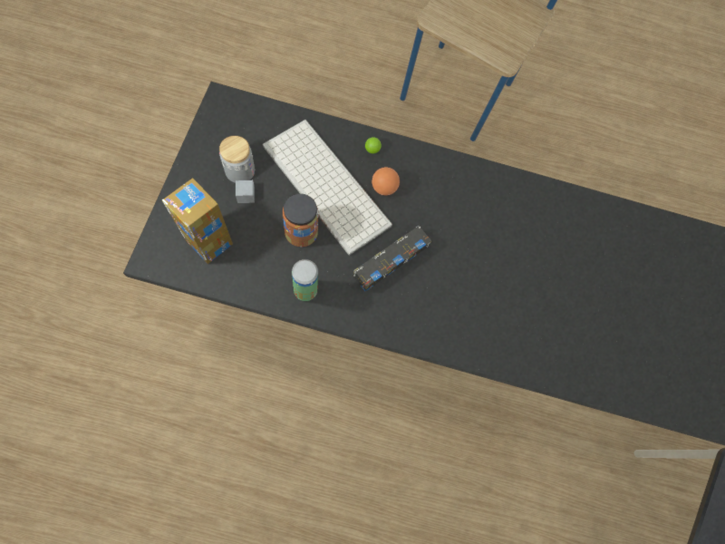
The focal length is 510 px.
Q: From the box near (198,219), how far is the keyboard near (327,186)?
A: approximately 1.2 feet
Q: So how far away from us is the box near (198,219) in this picture?
A: approximately 3.2 feet
Q: is pixel (321,107) behind the jar near (300,219) depth-wise
A: yes
